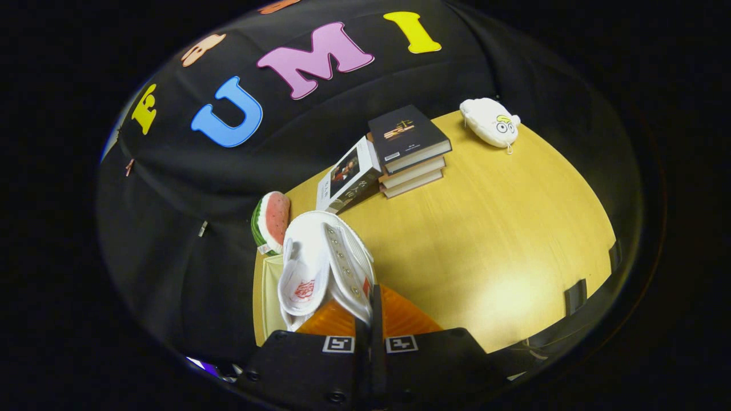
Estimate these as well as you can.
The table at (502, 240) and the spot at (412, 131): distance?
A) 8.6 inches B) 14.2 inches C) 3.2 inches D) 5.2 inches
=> B)
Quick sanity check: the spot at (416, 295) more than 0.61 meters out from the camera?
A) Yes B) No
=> B)
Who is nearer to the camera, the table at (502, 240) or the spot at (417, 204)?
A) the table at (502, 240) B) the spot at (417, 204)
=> A)
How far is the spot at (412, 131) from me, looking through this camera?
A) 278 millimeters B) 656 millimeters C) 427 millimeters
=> C)
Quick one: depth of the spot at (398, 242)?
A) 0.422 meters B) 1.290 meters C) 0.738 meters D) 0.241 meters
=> A)
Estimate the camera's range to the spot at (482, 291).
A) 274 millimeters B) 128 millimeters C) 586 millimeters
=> A)
